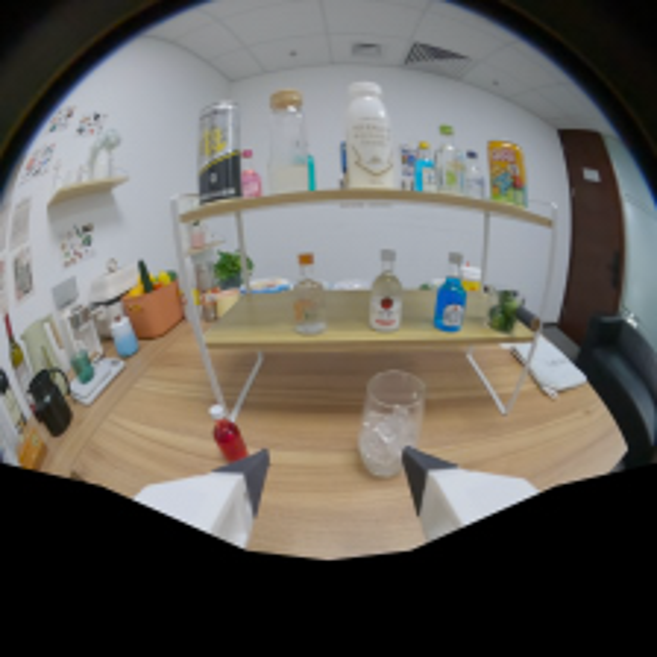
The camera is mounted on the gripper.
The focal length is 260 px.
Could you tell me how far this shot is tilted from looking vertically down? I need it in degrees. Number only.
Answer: 64
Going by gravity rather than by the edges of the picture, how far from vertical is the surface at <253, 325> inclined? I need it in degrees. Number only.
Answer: 89
